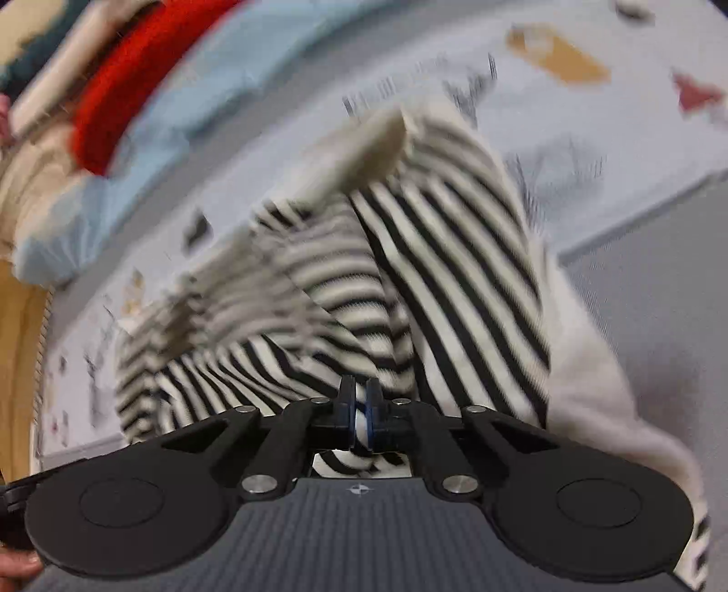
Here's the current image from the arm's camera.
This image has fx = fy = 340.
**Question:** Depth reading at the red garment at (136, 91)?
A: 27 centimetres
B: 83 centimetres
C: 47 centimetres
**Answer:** C: 47 centimetres

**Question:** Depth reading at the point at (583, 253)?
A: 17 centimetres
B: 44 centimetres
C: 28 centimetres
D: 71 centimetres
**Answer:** A: 17 centimetres

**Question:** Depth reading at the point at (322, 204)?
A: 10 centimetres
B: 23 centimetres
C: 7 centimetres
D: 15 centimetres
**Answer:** B: 23 centimetres

